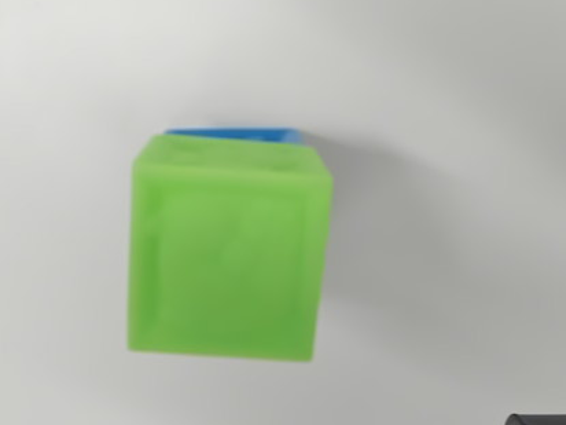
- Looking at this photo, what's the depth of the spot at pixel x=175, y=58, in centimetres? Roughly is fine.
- Roughly 28 centimetres.
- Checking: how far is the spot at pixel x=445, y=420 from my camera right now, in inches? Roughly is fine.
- Roughly 13 inches.
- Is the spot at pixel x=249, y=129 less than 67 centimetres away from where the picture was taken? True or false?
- True.
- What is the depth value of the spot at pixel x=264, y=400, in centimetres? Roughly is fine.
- Roughly 31 centimetres.
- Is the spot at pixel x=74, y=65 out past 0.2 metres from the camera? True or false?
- True.
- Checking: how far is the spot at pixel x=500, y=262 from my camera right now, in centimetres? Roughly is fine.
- Roughly 31 centimetres.
